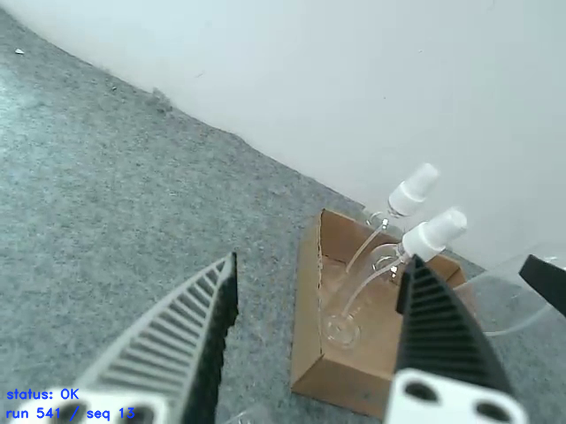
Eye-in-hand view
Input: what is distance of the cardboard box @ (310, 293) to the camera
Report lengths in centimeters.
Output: The distance from the camera to the cardboard box @ (310, 293) is 31.2 cm.
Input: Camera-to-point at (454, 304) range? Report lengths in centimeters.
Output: The distance from the camera to the point at (454, 304) is 10.1 cm.
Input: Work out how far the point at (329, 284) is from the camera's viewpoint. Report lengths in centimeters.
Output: In camera coordinates, the point at (329, 284) has a depth of 37.8 cm.
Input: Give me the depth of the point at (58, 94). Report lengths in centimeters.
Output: From the viewpoint of this photo, the point at (58, 94) is 42.2 cm away.
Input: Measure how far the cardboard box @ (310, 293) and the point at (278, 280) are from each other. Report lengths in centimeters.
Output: distance from the cardboard box @ (310, 293) to the point at (278, 280) is roughly 5.2 cm
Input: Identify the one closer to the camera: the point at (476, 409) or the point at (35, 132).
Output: Between the point at (476, 409) and the point at (35, 132), the one that comes first in depth is the point at (476, 409).
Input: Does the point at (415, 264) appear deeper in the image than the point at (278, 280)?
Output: nope
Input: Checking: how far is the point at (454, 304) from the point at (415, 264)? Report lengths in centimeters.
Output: The distance of the point at (454, 304) from the point at (415, 264) is about 2.3 cm.
